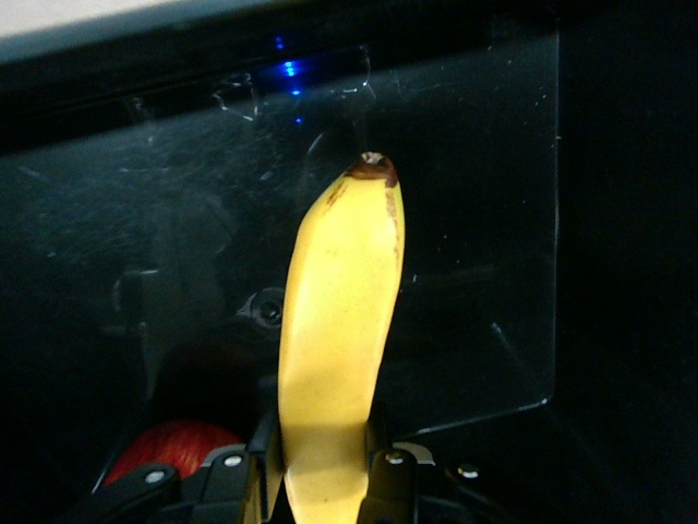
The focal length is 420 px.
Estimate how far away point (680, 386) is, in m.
0.170
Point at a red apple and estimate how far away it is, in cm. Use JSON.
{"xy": [180, 444], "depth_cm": 21.2}
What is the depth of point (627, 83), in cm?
15.3
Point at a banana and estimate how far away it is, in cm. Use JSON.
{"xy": [345, 270], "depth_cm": 12.5}
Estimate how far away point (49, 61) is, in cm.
13.3
